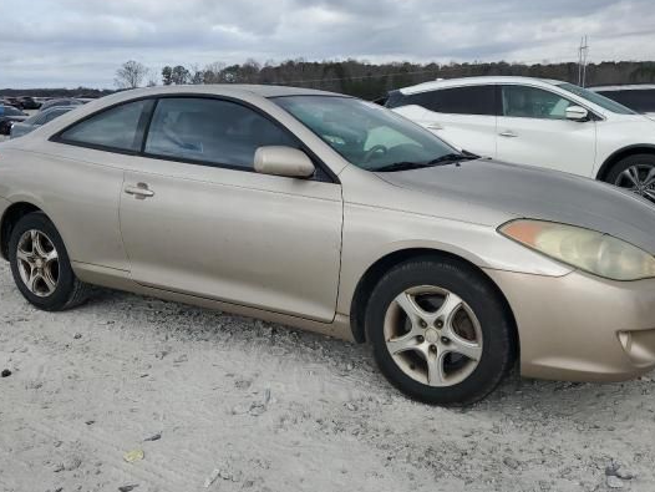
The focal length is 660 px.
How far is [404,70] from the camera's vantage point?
40271mm

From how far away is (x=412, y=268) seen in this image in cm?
300

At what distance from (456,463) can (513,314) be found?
0.67 m

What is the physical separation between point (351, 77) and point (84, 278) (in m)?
31.0

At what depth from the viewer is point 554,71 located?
101ft

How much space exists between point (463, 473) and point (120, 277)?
94.5 inches

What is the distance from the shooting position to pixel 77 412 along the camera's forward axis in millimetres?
3111

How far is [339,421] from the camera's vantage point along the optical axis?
302 centimetres

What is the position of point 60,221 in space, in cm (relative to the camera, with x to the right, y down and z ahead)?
(-167, -16, 419)

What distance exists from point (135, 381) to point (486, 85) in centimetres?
637

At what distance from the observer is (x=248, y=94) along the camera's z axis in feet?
12.3

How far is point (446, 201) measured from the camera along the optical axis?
9.92ft

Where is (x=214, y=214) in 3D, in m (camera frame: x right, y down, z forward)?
(-0.60, -0.17, 3.53)

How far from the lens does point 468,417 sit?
9.94 feet

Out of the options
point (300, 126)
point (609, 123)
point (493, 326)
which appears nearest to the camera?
point (493, 326)

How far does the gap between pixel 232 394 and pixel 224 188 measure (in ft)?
3.51

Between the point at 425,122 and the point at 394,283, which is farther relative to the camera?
the point at 425,122

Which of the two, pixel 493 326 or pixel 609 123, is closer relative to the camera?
pixel 493 326

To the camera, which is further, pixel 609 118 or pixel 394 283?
pixel 609 118

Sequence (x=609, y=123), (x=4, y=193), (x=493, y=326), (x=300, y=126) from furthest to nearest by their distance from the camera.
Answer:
1. (x=609, y=123)
2. (x=4, y=193)
3. (x=300, y=126)
4. (x=493, y=326)

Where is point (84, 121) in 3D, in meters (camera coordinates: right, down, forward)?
(-1.59, -0.81, 4.35)

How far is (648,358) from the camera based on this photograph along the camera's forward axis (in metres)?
2.77

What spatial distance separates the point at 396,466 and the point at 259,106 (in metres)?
2.02
